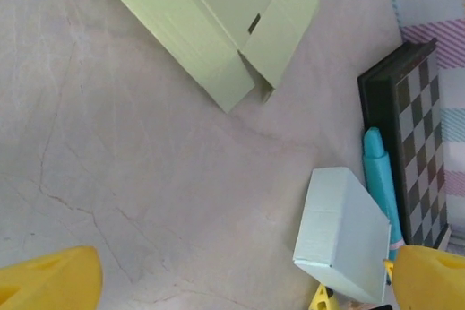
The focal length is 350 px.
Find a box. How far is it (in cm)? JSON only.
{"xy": [343, 230], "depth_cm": 34.2}
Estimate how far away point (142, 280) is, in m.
0.246
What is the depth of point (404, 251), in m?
0.090
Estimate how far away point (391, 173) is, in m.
0.475
